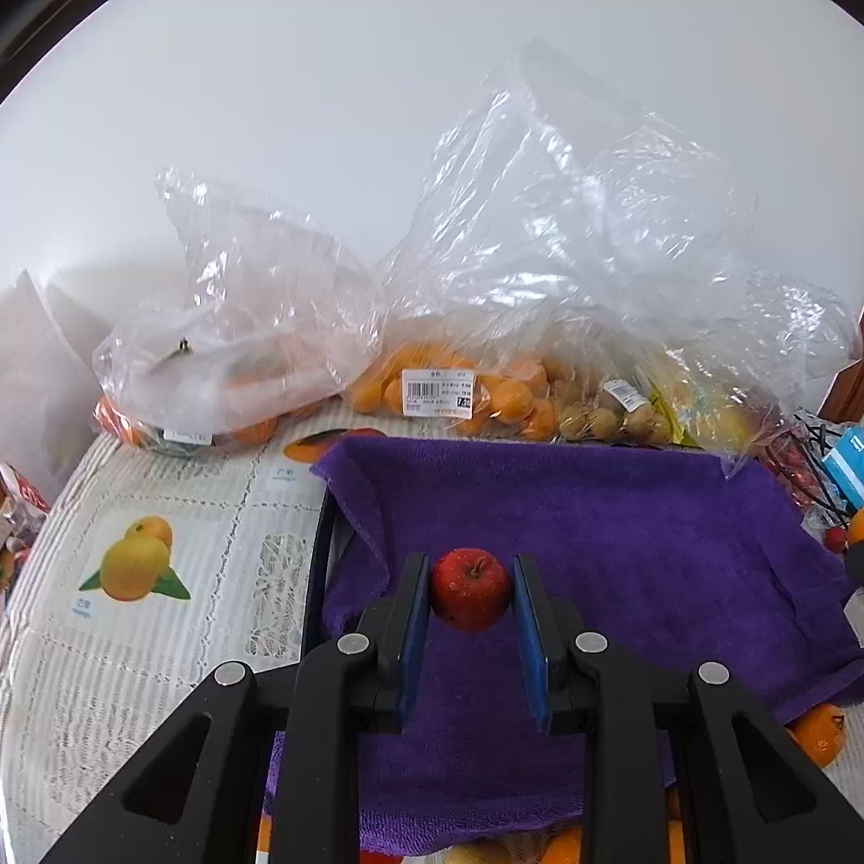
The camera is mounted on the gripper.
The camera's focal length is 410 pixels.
### Someone ordered these by distance from the lens, farthest first: the yellowish fruit at (149, 526), then the small red apple at (470, 589). Is that wrong or correct?
Correct.

### Suppose the robot picks up the small red apple at (470, 589), then the yellowish fruit at (149, 526). Which way does its hand move between the picks, right or left?
Left.

### Sliding the small red apple at (470, 589) away from the yellowish fruit at (149, 526)? Push it right or left, as the camera sees it?
Right.

